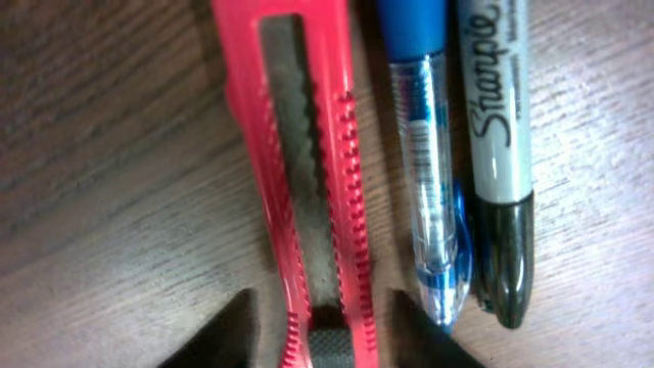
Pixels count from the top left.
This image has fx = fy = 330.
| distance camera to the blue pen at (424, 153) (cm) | 7.4 |
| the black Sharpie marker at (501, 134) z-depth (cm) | 7.1 |
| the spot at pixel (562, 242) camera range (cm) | 9.8 |
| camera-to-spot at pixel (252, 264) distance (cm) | 10.2 |
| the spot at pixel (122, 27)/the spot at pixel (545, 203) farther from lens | spot at pixel (545, 203) |
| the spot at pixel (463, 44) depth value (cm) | 6.7 |
